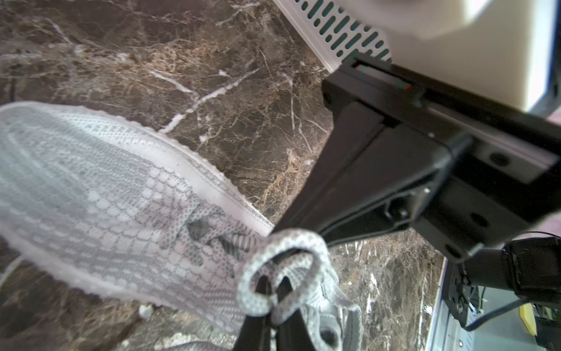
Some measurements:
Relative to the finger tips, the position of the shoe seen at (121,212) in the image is higher.
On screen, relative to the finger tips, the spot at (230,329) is lower.
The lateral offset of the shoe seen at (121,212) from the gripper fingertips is 9.1cm to the left.
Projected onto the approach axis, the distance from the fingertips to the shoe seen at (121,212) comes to 3.2cm.
